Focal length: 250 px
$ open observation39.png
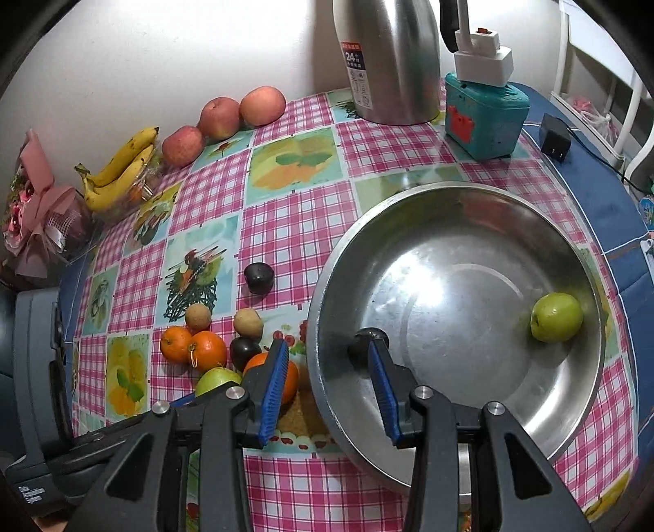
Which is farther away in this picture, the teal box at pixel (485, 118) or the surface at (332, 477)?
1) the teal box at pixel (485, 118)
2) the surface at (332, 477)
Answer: 1)
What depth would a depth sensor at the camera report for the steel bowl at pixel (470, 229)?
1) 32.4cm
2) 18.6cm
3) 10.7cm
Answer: 2)
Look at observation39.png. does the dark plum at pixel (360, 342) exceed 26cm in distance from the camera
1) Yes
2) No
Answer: 2)
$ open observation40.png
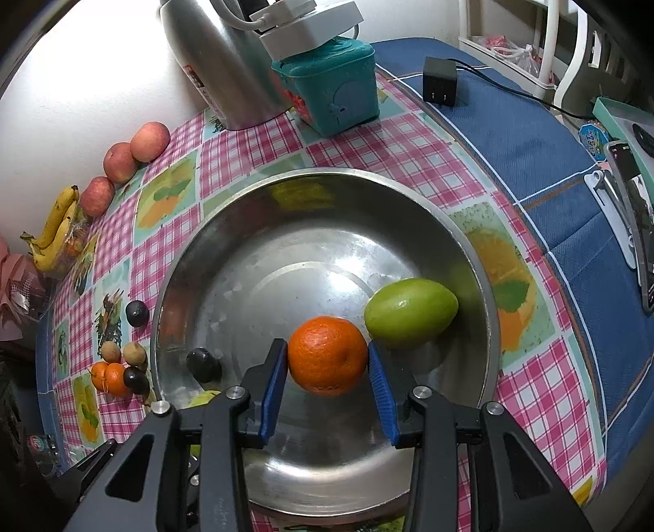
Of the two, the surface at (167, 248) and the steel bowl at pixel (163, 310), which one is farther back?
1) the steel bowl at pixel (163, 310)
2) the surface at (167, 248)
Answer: 2)
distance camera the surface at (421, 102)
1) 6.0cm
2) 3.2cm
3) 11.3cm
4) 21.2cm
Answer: 4)
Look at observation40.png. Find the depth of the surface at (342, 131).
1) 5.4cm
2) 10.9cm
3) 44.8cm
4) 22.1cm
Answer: 4)
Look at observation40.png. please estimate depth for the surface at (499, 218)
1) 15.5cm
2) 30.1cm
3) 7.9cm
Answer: 1)
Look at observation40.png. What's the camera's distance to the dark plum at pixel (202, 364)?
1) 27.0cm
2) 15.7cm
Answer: 2)
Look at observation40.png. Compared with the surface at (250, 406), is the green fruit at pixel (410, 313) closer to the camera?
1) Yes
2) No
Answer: 2)
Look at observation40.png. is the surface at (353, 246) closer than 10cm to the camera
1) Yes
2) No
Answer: 2)
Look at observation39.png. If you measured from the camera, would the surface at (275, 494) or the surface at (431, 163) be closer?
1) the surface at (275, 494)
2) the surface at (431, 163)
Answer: 1)
